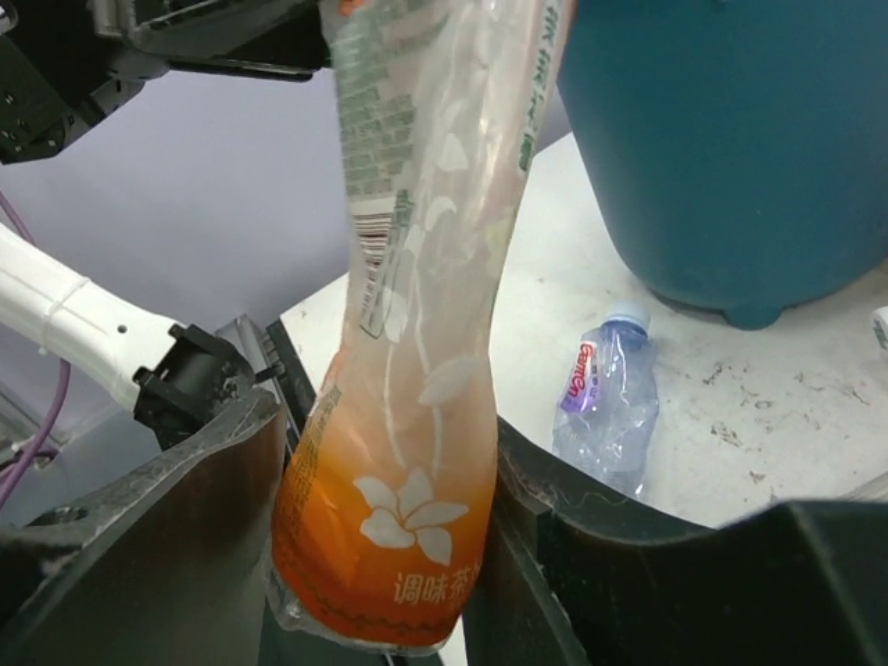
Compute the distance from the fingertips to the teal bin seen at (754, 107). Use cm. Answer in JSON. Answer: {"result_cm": 29.9}
